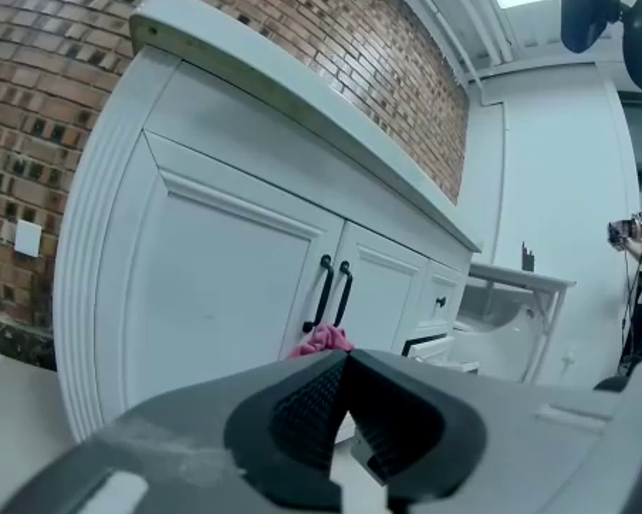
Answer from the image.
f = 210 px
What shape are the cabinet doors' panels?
The cabinet doors' panels are rectangular.

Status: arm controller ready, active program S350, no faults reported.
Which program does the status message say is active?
The active program is S350.

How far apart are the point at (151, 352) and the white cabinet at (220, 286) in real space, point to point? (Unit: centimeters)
11.8 centimeters

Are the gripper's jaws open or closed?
The gripper looks closed, with its jaws meeting at the tips.

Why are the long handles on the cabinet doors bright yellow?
The long handles on the cabinet doors are black, not bright yellow.

